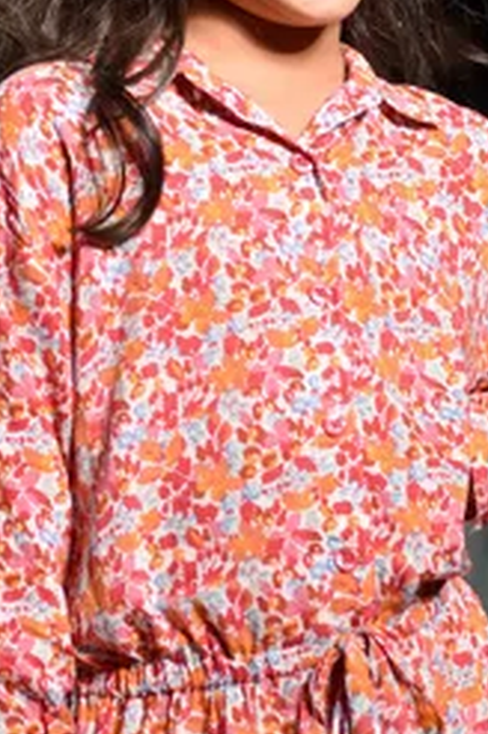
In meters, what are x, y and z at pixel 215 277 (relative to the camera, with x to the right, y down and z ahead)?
(-0.02, -0.05, 3.32)

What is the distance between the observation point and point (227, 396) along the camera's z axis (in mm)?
3296

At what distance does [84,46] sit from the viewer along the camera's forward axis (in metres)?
3.48

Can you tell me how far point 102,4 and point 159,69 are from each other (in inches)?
5.2

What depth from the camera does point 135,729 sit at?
10.8 feet

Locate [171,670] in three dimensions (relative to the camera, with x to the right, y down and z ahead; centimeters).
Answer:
(-4, 17, 330)

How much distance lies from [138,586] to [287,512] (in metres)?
0.10

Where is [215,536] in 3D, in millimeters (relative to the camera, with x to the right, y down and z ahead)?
(-16, 96, 3274)

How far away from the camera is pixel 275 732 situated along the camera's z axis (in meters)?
3.29

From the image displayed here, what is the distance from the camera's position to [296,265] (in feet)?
11.0

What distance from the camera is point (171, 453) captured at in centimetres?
329

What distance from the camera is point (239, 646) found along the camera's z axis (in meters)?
3.28

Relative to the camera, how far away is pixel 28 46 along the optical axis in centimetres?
358

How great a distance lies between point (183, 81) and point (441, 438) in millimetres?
265

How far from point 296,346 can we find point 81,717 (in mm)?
251

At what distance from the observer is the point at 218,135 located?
3395 mm

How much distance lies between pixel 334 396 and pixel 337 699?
17cm

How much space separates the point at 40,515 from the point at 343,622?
0.21 meters
